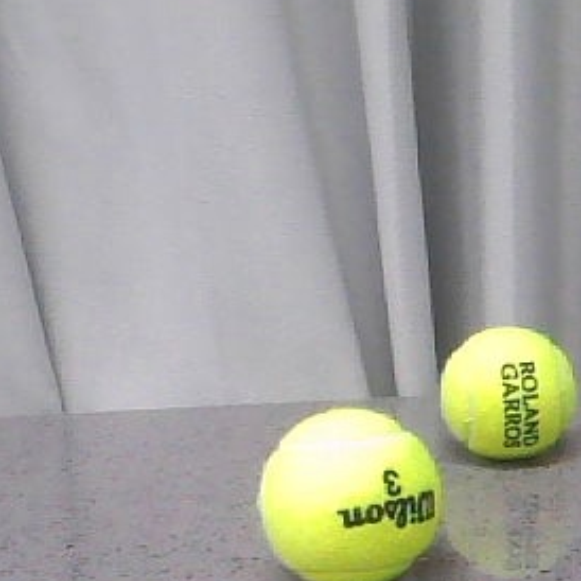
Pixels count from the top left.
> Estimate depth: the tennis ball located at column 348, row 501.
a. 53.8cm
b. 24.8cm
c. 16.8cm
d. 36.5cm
d.
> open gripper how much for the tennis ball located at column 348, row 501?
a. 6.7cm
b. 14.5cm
a.
